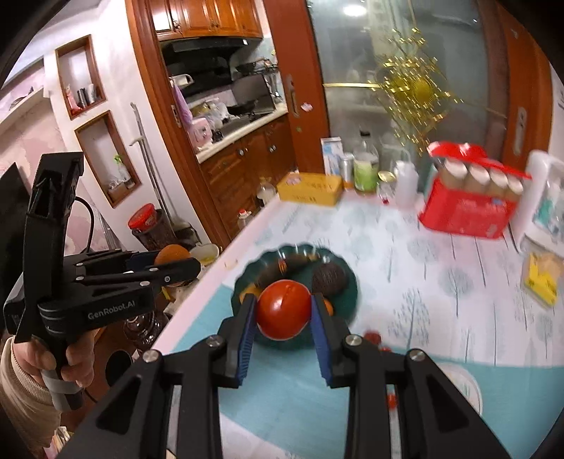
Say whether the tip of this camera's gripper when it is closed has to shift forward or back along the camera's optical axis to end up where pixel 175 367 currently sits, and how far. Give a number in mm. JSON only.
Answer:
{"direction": "back", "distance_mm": 65}

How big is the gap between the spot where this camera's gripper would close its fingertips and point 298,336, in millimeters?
247

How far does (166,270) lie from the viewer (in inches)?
5.82

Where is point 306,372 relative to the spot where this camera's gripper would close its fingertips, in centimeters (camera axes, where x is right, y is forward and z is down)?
(3.7, 17.4, 17.1)

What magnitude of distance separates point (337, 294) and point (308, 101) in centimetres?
56.9

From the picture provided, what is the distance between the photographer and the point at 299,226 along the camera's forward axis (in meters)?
0.559

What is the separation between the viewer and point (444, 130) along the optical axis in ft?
1.407

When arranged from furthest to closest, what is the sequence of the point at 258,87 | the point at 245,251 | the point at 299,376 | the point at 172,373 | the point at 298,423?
1. the point at 258,87
2. the point at 245,251
3. the point at 299,376
4. the point at 298,423
5. the point at 172,373

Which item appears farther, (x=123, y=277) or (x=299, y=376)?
(x=299, y=376)

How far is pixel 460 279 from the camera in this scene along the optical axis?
0.347 metres

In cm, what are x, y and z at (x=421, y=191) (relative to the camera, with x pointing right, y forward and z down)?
(44.8, 58.4, -16.7)

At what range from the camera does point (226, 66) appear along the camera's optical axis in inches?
62.34

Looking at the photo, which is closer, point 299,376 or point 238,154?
point 299,376

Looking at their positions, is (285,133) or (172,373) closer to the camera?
(172,373)

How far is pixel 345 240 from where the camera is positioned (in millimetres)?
495

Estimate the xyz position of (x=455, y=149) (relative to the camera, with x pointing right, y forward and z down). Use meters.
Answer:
(0.364, 0.315, -0.198)

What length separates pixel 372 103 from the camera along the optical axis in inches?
19.87

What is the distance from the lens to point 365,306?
14.48 inches

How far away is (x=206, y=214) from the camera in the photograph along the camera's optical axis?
1271mm

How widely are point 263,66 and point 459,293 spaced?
93.93 inches

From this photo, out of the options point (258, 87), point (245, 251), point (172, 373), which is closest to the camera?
point (172, 373)

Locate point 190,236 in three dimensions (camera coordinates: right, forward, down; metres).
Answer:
(-0.667, 1.448, -0.052)

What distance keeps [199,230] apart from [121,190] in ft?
2.141

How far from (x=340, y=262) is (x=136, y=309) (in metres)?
0.376

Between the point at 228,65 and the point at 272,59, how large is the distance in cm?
45.0

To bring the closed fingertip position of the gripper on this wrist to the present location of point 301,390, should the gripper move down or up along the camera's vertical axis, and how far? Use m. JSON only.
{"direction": "down", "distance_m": 0.194}

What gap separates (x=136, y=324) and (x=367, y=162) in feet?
4.148
